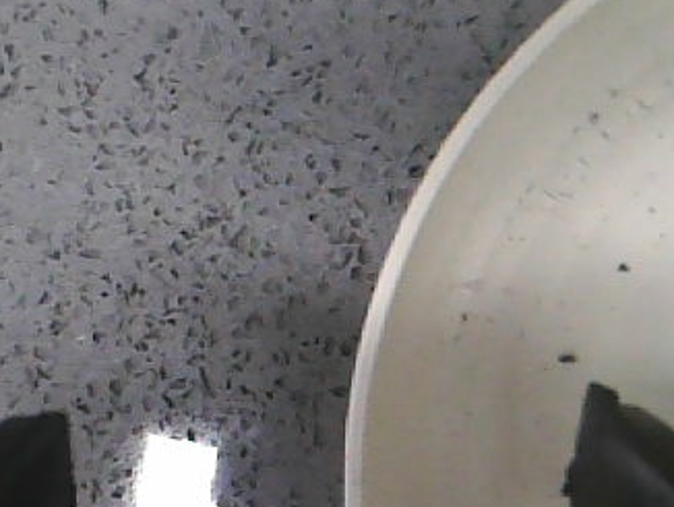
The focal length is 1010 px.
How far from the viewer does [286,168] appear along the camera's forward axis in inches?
7.57

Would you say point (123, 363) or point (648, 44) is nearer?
point (648, 44)

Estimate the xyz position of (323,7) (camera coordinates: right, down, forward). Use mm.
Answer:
(-3, -47, 194)

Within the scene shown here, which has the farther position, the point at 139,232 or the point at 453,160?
the point at 139,232

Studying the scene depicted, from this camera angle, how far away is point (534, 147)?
17.3 cm

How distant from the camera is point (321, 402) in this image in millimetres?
188

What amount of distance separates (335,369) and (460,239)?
0.037 m

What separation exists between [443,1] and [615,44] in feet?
0.120

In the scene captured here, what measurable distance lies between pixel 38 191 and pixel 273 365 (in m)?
0.058

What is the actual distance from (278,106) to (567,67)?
0.056 meters

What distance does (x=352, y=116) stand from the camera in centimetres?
19.1

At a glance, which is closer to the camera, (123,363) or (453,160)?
(453,160)

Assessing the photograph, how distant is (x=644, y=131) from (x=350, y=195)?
5.3cm

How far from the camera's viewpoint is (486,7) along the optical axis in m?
0.189

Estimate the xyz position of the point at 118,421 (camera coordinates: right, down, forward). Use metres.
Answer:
(-0.042, 0.032, 0.193)

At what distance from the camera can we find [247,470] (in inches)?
7.44

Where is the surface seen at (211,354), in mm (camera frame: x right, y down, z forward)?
(-24, 19, 192)

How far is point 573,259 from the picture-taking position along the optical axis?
0.587ft

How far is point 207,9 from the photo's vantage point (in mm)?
197

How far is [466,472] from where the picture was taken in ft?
0.582

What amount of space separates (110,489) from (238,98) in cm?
7.8
